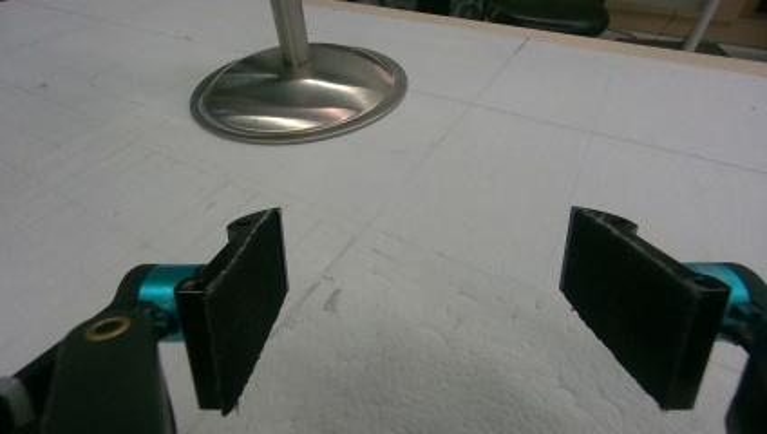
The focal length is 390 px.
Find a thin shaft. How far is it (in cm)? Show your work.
Pixel: (286, 31)
Edges: (277, 34), (305, 28)
Size in the image = √((305 − 277)² + (34 − 28)²) = 29 px
Actual size ≈ 1.8 cm
Distance = focal length × actual size / size in the image = 390 × 1.8 / 29 = 24.2 cm
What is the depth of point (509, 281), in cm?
15.0
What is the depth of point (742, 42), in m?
1.778
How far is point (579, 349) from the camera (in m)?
0.129
